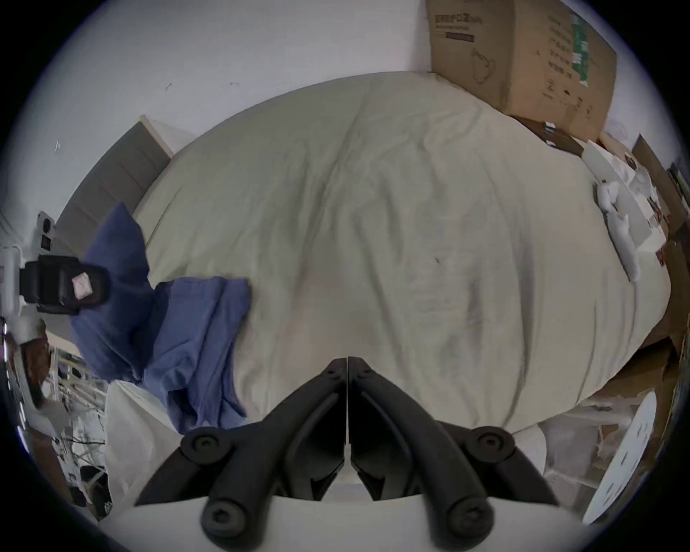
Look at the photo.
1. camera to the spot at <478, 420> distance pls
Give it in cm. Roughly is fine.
11 centimetres, roughly.
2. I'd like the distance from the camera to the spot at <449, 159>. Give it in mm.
Around 238 millimetres.
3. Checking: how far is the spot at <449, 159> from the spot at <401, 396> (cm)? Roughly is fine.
Roughly 30 centimetres in a straight line.
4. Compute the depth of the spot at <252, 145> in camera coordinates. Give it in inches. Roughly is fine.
Looks like 16 inches.
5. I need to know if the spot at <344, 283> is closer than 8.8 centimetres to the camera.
nope
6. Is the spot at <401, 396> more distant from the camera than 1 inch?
yep
